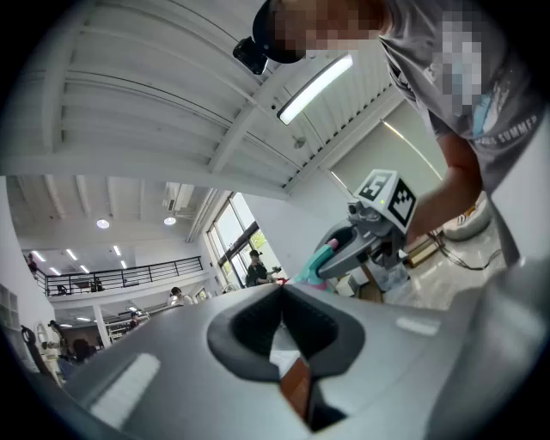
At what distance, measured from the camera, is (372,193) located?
17.8 centimetres

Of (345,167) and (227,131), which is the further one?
(345,167)

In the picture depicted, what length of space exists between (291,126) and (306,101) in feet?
2.154

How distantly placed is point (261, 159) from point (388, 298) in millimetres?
3055

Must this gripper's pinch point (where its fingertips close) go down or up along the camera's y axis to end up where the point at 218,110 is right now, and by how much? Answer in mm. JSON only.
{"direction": "up", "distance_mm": 1271}

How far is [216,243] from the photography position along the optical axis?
587.1cm

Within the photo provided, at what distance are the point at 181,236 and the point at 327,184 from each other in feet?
23.882

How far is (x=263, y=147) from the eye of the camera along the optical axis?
6.221 ft

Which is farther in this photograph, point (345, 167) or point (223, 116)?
point (345, 167)

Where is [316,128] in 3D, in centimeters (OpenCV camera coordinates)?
(72.6, -170.4, 206.8)

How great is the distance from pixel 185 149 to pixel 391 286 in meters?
3.526

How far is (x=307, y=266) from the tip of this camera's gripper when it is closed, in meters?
0.107

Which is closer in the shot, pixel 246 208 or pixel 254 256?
pixel 254 256

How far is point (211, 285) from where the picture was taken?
5608mm

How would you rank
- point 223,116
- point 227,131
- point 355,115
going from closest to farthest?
point 223,116 < point 227,131 < point 355,115

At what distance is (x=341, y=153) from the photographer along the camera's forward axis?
2.592 meters

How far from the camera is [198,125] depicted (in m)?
1.130

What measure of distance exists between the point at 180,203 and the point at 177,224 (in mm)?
2354

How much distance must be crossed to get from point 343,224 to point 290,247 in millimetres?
3159

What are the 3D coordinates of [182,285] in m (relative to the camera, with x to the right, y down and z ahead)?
(-4.298, 2.989, 4.734)

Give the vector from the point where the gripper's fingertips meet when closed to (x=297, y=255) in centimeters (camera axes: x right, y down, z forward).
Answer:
(50.1, 85.1, 307.3)

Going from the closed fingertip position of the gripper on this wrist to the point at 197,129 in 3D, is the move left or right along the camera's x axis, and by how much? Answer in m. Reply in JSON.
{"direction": "left", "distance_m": 0.921}

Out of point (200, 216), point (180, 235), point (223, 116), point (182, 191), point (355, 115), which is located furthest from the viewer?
point (180, 235)

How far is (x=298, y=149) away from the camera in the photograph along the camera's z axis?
2364 millimetres

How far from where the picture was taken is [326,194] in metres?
2.775

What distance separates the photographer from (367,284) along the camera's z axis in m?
2.196

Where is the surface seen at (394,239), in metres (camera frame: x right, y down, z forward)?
(0.179, 0.030, 0.157)
